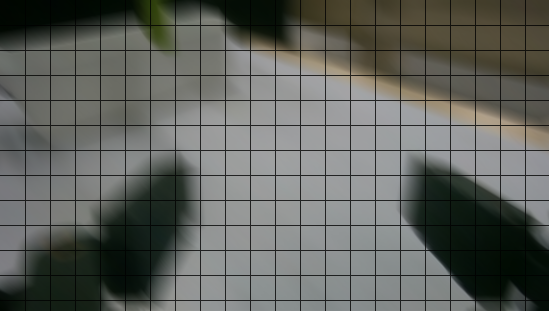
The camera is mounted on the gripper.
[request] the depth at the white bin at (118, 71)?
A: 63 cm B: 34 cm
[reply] B: 34 cm
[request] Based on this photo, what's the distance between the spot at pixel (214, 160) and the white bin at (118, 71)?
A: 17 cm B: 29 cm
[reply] A: 17 cm
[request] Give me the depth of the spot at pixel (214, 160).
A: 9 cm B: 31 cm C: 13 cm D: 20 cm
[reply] B: 31 cm
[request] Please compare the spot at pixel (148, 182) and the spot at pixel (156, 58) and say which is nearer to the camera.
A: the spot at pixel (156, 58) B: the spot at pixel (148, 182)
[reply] B: the spot at pixel (148, 182)
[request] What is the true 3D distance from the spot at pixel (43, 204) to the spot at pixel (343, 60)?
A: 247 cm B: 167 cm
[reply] A: 247 cm
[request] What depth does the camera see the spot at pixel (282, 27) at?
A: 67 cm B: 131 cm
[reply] B: 131 cm
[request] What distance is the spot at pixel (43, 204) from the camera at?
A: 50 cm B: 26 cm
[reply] B: 26 cm
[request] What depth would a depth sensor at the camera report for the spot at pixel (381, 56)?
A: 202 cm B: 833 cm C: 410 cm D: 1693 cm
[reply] A: 202 cm
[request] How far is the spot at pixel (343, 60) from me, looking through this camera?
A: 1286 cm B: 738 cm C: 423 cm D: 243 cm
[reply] D: 243 cm
